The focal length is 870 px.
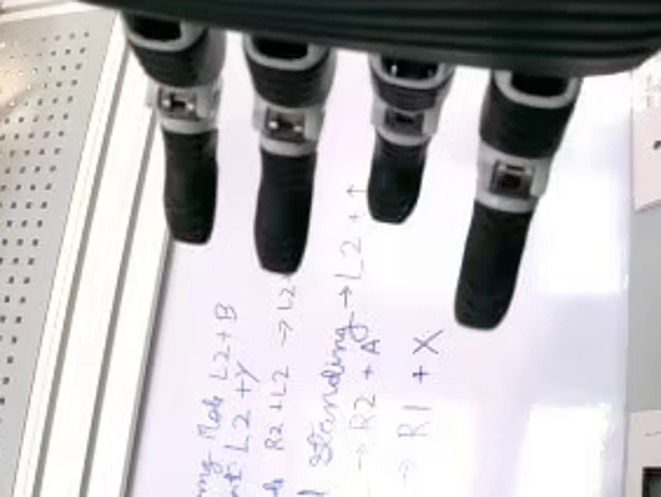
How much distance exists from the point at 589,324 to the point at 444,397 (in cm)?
14.4

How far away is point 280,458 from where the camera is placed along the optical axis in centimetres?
79.6

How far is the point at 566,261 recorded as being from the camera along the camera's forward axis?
76.1cm

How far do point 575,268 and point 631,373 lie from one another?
114 mm

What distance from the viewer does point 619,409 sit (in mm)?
694

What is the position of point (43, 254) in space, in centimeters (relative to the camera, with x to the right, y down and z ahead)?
(-32.2, 0.6, 95.1)

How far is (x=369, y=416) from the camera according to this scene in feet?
2.566

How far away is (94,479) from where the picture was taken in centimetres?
83.5

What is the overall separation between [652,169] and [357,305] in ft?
0.978

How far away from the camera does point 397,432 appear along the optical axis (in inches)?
30.34

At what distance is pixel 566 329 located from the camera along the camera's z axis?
74.0cm

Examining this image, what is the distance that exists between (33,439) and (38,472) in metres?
0.035

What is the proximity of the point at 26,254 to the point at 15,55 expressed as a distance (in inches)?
11.43

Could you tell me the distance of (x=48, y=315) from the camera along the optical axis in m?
0.918

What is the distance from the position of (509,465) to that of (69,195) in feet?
1.858

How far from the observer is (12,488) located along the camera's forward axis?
0.865m

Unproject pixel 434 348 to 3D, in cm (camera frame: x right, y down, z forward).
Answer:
(9.4, 9.0, 78.1)

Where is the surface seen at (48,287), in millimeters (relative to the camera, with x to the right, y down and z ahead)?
(-310, 42, 932)
